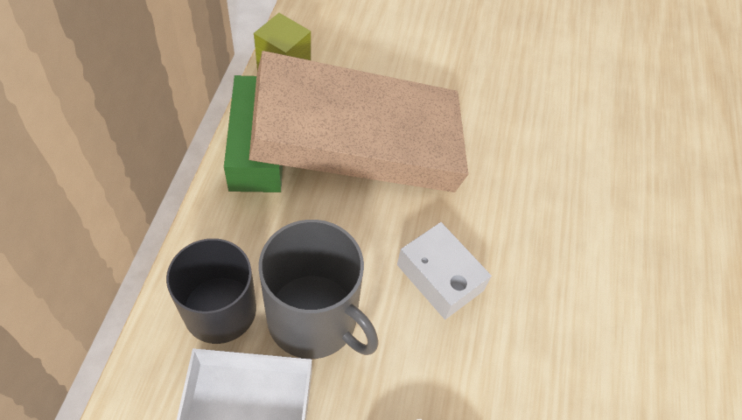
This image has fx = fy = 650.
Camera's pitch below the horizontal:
58°
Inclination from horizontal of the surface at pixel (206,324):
89°
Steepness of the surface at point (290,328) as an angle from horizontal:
90°
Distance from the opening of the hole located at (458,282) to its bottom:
1.6 cm
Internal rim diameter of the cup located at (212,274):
7.2 cm
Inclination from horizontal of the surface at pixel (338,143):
13°
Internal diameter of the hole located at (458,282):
1.8 cm
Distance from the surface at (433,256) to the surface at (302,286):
14.0 cm
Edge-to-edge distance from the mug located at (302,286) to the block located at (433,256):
6.2 cm
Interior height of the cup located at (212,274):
7.7 cm
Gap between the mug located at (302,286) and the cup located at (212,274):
1.0 cm
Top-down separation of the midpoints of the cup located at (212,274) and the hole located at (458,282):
24.0 cm
